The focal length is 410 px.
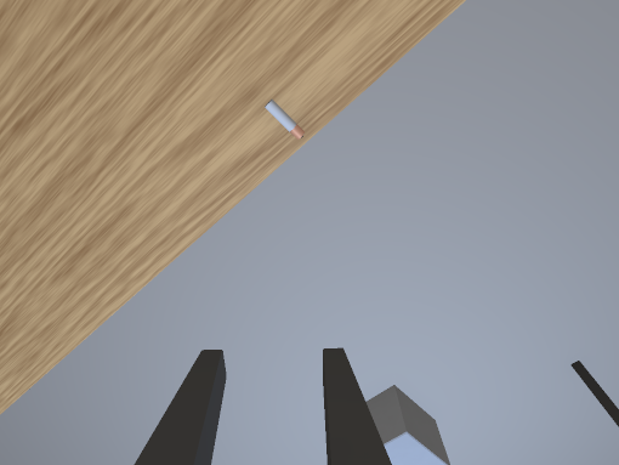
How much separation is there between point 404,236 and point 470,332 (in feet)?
1.702

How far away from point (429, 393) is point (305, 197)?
3.424 feet

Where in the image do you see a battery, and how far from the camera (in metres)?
(284, 119), 0.386 metres

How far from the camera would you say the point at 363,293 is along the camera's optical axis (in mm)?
1459

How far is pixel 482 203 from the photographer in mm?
1302

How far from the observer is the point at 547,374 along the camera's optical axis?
1.682 meters

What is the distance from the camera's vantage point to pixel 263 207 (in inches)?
50.70

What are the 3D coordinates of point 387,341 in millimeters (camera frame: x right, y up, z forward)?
(302, -421, 1573)

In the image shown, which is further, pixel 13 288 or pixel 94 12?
pixel 13 288

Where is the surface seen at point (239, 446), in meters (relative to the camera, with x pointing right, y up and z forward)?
(-0.317, -0.970, 1.852)

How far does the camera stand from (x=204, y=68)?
373mm

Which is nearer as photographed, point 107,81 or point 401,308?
point 107,81

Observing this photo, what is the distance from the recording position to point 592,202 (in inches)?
51.57

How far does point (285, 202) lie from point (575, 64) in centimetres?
89.2

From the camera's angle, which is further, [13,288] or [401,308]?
[401,308]

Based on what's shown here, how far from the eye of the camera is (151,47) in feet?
1.193

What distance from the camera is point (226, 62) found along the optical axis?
0.371 m

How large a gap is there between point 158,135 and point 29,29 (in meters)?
0.132
